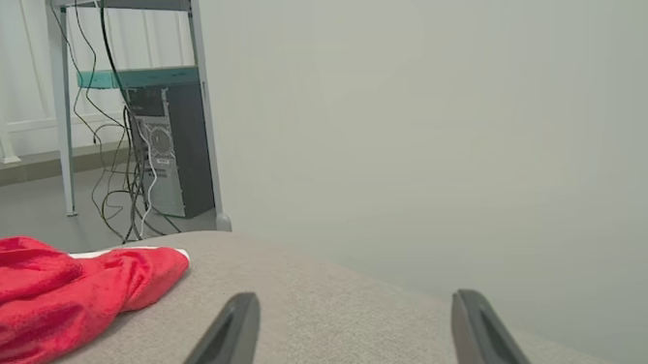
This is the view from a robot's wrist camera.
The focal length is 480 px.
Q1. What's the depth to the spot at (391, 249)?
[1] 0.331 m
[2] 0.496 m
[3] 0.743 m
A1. 3

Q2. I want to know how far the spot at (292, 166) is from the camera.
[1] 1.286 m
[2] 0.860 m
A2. 2

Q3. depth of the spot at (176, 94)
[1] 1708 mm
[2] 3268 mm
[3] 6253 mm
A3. 1

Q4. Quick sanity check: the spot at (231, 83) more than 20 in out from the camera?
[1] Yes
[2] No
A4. 1

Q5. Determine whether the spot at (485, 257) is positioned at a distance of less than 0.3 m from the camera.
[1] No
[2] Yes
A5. 1

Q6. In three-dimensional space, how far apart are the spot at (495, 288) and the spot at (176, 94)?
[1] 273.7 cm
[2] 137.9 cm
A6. 2

